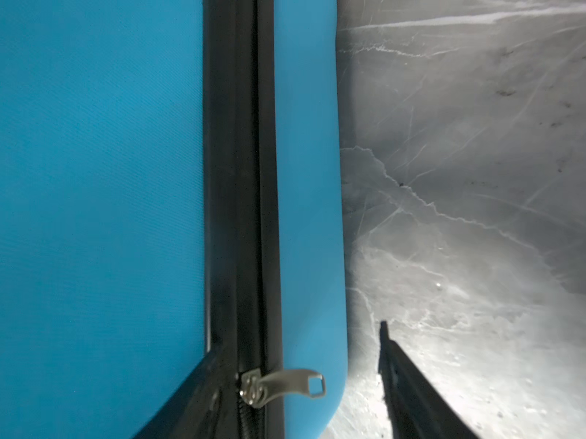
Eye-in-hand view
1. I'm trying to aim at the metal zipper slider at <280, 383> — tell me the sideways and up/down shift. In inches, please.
left 0.3 inches, down 0.7 inches
